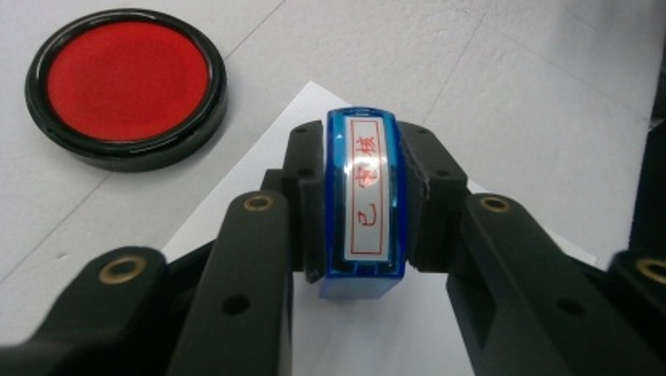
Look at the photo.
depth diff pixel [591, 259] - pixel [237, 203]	0.073 m.
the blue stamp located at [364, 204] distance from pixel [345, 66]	0.099 m.
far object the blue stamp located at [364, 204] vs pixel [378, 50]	Pixel [378, 50].
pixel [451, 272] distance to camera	0.088 m.
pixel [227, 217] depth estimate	0.073 m.
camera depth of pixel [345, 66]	0.167 m.
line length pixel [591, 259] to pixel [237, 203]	0.155 m.
